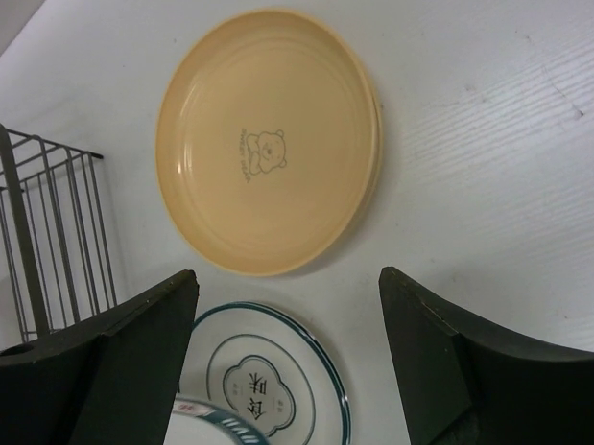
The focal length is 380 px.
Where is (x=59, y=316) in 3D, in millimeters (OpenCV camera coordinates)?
(-306, 120, 485)

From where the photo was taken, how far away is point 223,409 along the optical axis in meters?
0.256

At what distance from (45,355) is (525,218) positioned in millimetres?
261

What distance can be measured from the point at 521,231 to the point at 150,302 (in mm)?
233

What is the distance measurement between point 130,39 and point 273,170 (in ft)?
0.755

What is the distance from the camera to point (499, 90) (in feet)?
0.800

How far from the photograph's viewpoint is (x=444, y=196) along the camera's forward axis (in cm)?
26.4

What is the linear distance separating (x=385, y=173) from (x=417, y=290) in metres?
0.181

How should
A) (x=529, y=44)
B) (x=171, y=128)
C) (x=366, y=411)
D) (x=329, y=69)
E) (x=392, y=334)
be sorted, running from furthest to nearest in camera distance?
1. (x=171, y=128)
2. (x=366, y=411)
3. (x=329, y=69)
4. (x=529, y=44)
5. (x=392, y=334)

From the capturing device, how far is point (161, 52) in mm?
376

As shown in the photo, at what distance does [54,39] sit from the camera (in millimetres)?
453

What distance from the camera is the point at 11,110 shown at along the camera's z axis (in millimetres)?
505

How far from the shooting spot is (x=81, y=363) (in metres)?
0.071

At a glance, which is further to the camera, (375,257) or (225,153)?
(225,153)

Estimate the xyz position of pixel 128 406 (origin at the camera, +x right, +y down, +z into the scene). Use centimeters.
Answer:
(-4.0, 4.4, 9.0)

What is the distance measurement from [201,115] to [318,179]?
0.127 m

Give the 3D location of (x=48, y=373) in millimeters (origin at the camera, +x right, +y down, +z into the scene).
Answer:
(-41, 25, 62)

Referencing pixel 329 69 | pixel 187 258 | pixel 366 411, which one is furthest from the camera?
pixel 187 258

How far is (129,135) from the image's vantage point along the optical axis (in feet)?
1.332

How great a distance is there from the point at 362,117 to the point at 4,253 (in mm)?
541

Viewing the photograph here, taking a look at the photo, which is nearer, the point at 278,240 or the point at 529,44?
the point at 529,44

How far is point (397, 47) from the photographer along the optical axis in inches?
10.68
